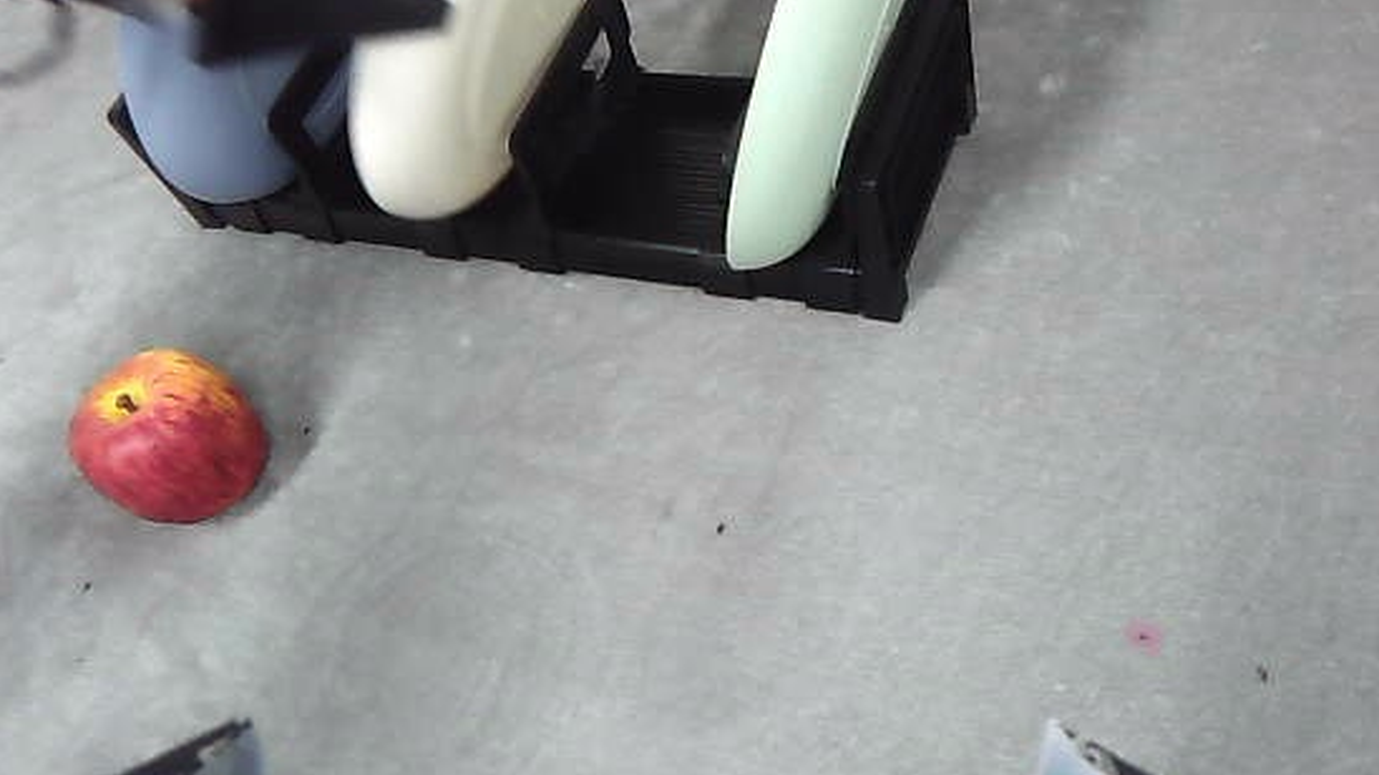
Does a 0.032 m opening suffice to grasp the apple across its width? No.
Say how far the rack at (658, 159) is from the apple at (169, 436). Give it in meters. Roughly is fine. That's roughly 0.25 m.
